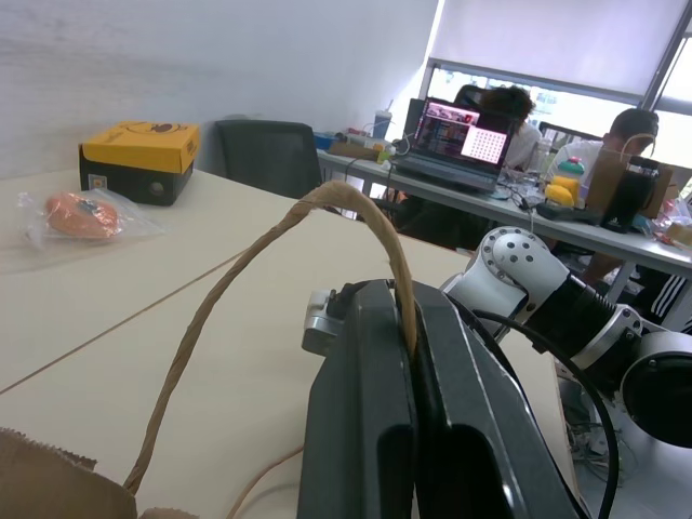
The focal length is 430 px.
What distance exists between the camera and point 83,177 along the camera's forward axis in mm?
720

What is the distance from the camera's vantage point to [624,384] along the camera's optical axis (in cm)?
31.4

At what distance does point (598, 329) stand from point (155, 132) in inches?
32.73

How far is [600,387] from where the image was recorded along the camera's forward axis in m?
0.336

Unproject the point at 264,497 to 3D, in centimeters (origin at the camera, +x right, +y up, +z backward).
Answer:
(-5.6, -15.9, -28.1)

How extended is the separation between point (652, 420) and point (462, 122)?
1.243 m

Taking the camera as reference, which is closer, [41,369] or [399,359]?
[399,359]

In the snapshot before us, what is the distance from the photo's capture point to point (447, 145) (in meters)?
1.427

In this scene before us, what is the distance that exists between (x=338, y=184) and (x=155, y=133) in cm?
86.7

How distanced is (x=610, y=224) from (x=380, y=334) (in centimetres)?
140.3

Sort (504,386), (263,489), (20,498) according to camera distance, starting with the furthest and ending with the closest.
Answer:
(263,489), (20,498), (504,386)

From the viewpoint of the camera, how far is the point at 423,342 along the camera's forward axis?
0.069 m

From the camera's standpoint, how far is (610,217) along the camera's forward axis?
4.094 ft

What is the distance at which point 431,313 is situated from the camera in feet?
0.243

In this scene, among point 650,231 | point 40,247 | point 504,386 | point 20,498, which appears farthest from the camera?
point 650,231

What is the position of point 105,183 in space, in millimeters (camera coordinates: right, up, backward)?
(-418, 133, -725)

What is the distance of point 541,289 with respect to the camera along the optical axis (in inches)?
13.03

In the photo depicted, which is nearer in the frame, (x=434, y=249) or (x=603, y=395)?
(x=603, y=395)

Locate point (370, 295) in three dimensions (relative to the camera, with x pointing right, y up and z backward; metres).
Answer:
(0.004, -0.007, -0.079)

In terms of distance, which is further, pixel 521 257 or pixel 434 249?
pixel 434 249

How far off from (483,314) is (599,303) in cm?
10.0

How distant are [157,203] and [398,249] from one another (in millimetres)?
755

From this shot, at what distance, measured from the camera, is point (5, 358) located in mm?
352
